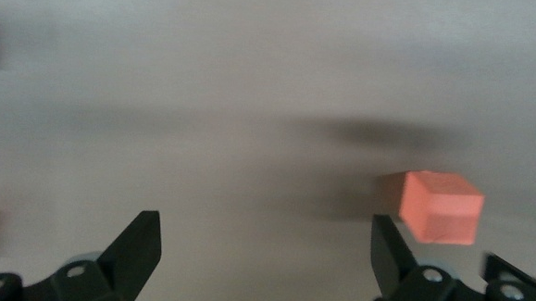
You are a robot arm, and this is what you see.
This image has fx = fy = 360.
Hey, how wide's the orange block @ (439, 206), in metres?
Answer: 0.088 metres, roughly.
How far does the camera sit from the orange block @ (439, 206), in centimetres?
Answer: Its depth is about 37.9 centimetres.
